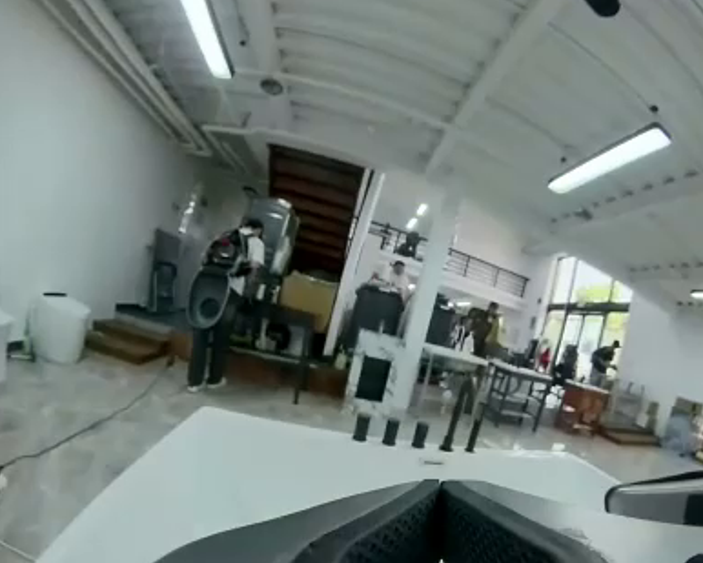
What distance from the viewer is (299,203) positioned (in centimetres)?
418.8

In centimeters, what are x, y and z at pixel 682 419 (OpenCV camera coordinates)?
(530.0, 201.7, 196.1)

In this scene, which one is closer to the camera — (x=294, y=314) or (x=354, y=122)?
(x=294, y=314)

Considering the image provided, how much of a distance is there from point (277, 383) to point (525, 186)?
11.566 feet

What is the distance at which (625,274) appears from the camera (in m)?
3.08

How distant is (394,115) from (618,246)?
345.2 cm

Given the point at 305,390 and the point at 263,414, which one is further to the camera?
the point at 305,390

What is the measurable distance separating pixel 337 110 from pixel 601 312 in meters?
5.68

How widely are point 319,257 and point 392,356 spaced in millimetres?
2699

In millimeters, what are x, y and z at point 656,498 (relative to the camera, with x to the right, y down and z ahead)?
(180, 127, 63)

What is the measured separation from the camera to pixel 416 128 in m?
2.69

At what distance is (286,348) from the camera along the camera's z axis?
317.2 centimetres

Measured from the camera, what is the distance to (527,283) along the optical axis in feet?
16.18

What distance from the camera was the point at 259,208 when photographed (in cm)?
334.0

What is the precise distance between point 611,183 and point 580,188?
1.202 ft

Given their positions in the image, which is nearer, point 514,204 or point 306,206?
point 514,204

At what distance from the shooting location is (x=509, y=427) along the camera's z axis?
269.1 cm

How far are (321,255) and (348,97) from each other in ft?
8.56

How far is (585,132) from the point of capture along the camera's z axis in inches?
65.46

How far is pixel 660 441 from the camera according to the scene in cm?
218.6

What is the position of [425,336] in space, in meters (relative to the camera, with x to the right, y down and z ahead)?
(0.817, 0.606, 2.973)
